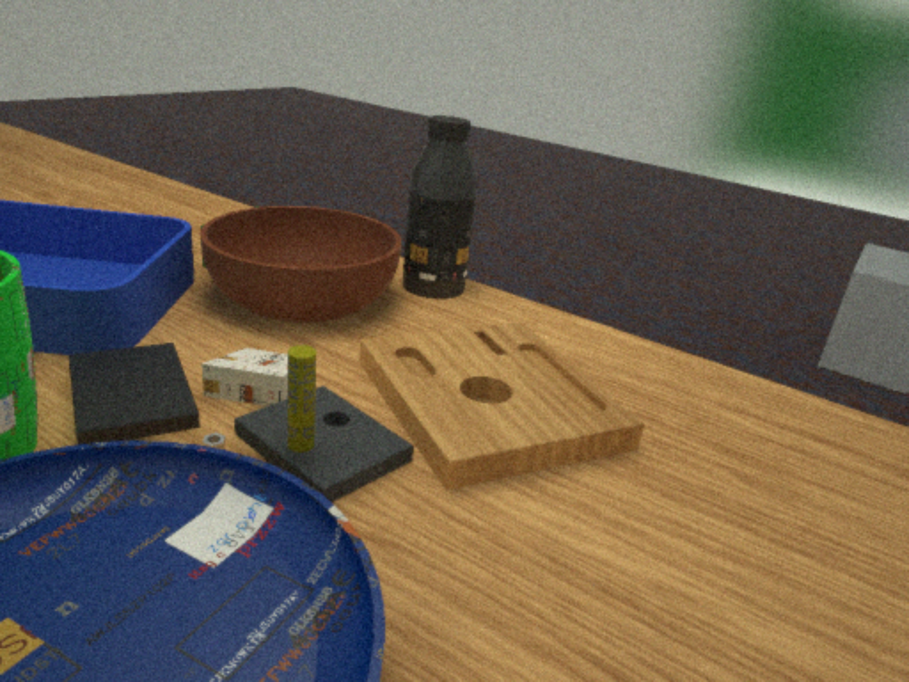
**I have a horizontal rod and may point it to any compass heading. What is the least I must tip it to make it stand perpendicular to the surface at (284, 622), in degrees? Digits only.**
90

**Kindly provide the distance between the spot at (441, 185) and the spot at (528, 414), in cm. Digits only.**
20.4

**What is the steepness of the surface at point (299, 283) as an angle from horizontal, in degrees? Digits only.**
85

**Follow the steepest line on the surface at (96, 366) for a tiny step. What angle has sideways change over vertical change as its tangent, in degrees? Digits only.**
90

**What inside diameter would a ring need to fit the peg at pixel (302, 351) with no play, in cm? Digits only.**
1.3

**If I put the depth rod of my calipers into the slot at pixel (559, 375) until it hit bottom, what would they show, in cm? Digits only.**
0.5

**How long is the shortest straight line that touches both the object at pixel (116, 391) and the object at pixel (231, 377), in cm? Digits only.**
0.7

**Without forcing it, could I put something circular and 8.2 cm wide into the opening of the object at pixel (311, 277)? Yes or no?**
yes

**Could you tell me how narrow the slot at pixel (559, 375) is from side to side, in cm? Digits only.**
1.5

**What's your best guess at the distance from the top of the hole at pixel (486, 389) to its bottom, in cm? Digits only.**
1.5

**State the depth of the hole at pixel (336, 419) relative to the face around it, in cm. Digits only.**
0.8

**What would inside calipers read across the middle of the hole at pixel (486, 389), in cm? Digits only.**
3.0

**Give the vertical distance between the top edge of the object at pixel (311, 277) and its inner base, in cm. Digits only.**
4.0

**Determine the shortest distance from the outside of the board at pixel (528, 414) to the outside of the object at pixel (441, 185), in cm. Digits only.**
8.2

